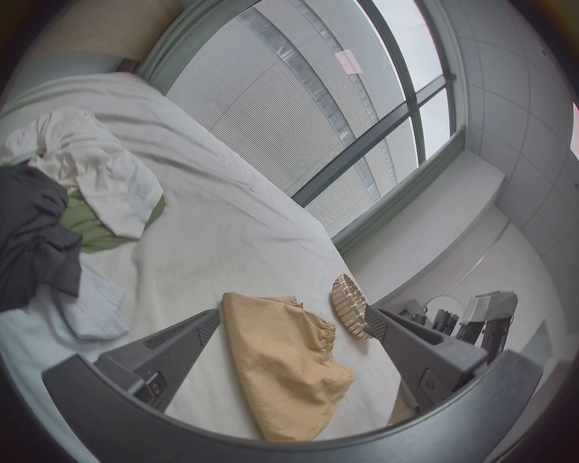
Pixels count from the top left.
The spot at <344, 96> is at a depth of 0.95 meters.
Along the camera's viewing axis, the spot at <377, 283> is 1.73 meters out.
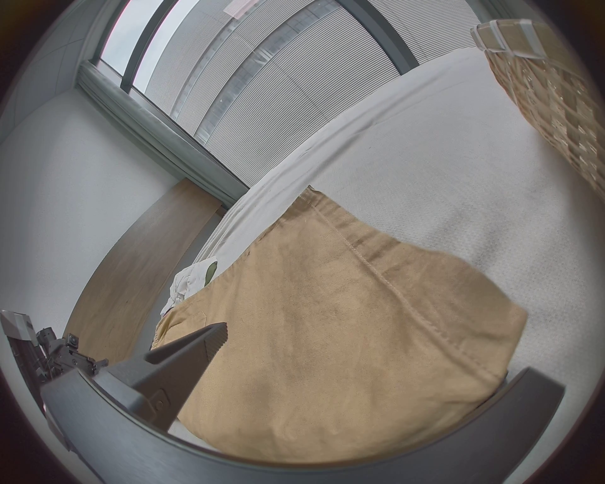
The spot at <391, 311> is at a depth of 0.07 meters.
Along the camera's viewing axis, the spot at <412, 163> is 0.12 meters out.
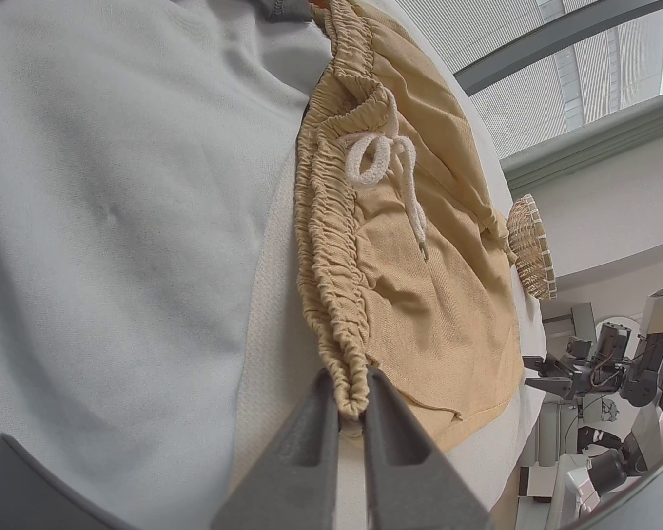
The spot at <406, 20> is at a depth of 0.55 meters.
Along the camera's viewing axis, the spot at <527, 292> is 0.53 meters out.
